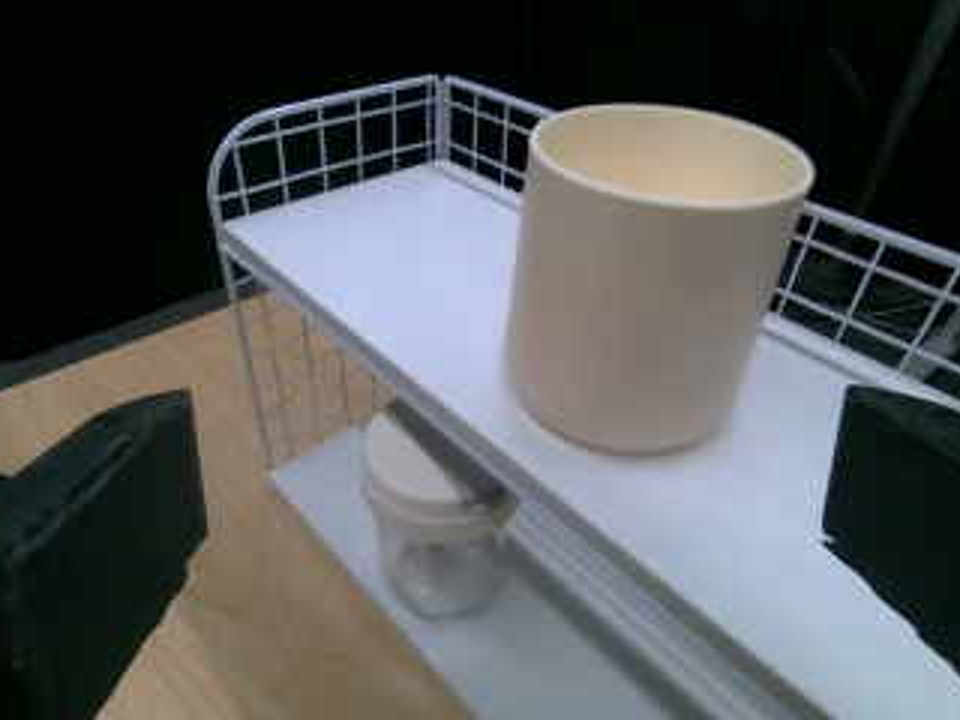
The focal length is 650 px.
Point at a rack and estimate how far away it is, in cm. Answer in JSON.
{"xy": [679, 607], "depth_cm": 17.6}
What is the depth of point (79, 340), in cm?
152.3
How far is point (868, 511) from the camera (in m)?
0.080
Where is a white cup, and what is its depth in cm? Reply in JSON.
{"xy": [652, 220], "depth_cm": 16.4}
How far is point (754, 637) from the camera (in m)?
0.165
